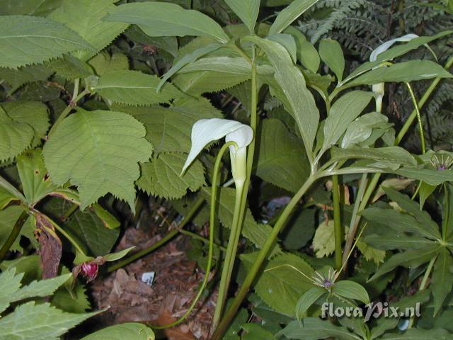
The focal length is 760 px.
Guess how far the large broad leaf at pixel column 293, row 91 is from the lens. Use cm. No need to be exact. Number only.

94

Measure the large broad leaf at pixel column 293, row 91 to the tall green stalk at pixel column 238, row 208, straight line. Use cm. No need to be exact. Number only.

18

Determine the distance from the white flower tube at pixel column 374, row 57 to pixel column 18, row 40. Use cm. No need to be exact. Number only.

49

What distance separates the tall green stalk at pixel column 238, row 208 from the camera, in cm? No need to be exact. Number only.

102

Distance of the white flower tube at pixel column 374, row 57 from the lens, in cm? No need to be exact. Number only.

108

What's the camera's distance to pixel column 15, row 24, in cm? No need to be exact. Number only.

100

